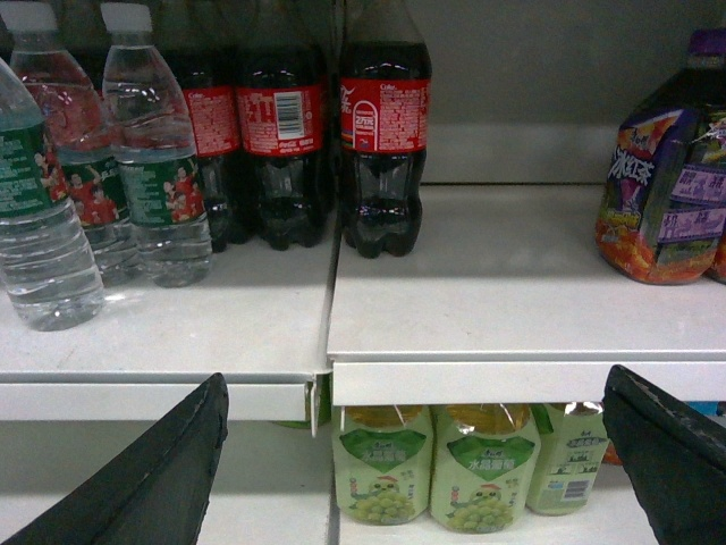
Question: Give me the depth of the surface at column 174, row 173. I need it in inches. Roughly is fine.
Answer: 14 inches

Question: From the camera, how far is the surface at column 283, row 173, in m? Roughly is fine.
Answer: 0.43 metres

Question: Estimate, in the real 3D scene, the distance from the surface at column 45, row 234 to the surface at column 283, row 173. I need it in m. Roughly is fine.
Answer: 0.19 metres

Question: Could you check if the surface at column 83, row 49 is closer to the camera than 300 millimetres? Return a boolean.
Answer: false

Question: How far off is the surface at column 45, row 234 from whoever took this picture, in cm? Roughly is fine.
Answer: 32 centimetres

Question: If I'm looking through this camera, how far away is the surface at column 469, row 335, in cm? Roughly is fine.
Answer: 33 centimetres

